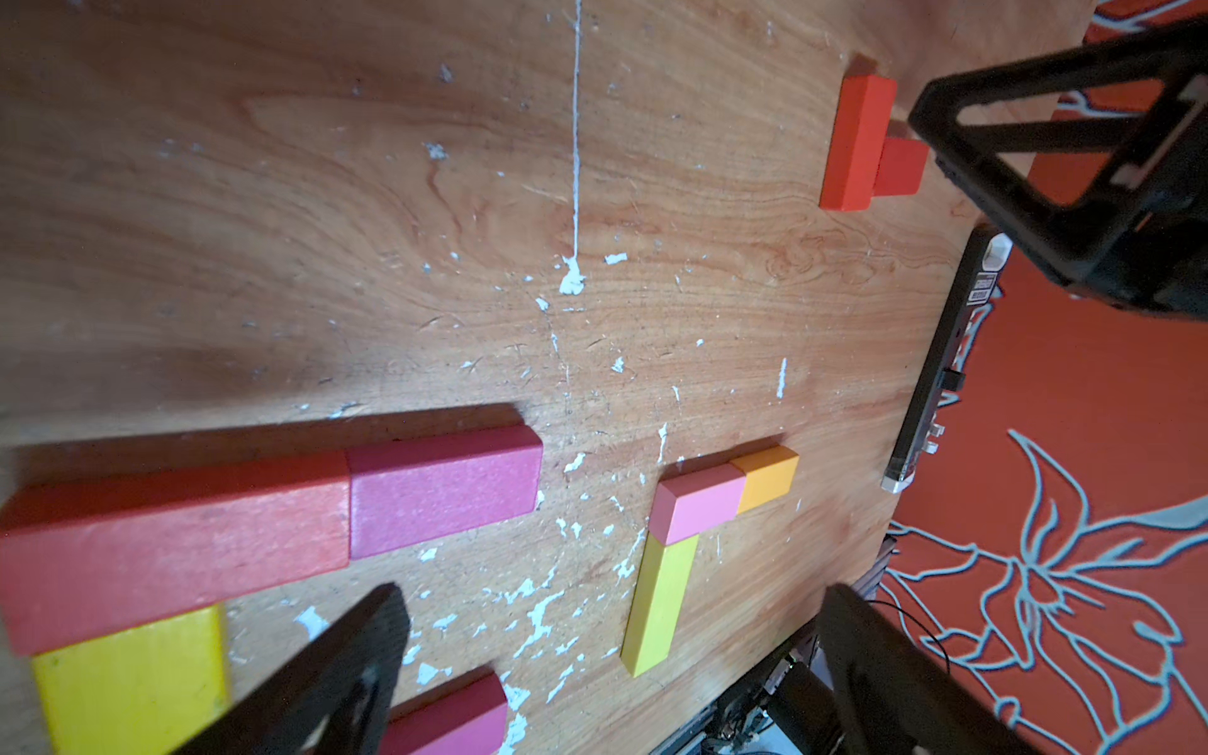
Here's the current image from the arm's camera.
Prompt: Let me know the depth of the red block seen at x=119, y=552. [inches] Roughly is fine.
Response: The red block seen at x=119, y=552 sits about 4 in away.

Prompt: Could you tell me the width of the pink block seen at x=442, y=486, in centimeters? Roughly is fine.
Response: Maybe 3 cm.

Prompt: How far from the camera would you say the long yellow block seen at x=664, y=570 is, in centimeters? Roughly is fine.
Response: Estimated at 23 cm.

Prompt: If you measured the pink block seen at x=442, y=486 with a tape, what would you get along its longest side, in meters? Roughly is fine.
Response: My estimate is 0.06 m.

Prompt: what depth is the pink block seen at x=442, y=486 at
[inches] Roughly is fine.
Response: Maybe 5 in.

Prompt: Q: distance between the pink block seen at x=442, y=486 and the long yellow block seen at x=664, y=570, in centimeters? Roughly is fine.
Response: They're about 15 cm apart.

